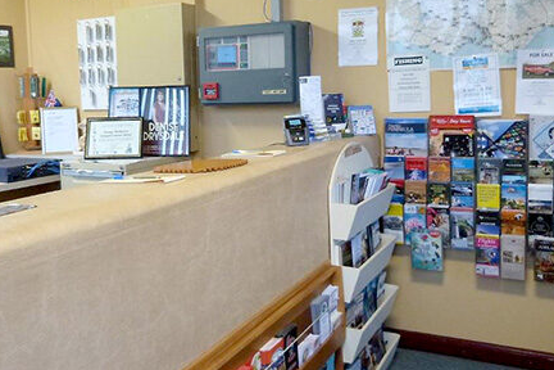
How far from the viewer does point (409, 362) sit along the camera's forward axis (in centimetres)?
297

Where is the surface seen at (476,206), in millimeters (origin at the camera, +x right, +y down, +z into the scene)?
(964, 102, 2884)

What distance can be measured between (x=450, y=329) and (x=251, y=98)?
1579mm

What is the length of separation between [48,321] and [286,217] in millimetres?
1023

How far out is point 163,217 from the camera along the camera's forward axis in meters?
1.33

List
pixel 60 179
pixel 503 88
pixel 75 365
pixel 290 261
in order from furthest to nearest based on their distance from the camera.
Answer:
pixel 60 179 > pixel 503 88 > pixel 290 261 > pixel 75 365

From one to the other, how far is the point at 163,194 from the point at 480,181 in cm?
193

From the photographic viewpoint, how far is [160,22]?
333 cm

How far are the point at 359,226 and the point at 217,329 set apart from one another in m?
0.95

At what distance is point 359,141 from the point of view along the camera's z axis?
276 centimetres

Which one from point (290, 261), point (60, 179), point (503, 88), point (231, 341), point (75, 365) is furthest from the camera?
point (60, 179)

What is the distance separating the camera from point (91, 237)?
113cm

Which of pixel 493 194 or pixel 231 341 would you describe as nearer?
pixel 231 341

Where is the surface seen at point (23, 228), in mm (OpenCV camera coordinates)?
(-448, 76, 1043)

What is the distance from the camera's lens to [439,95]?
115 inches

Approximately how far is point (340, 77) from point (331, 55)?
0.13 meters

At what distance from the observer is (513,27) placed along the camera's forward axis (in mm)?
2732

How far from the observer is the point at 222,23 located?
3.39m

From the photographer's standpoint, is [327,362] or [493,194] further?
[493,194]

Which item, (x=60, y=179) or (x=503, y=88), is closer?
(x=503, y=88)

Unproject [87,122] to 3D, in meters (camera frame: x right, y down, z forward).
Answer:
(-1.10, -0.36, 3.42)

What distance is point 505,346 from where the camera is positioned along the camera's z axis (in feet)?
9.64

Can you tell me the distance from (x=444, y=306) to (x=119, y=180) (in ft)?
6.63
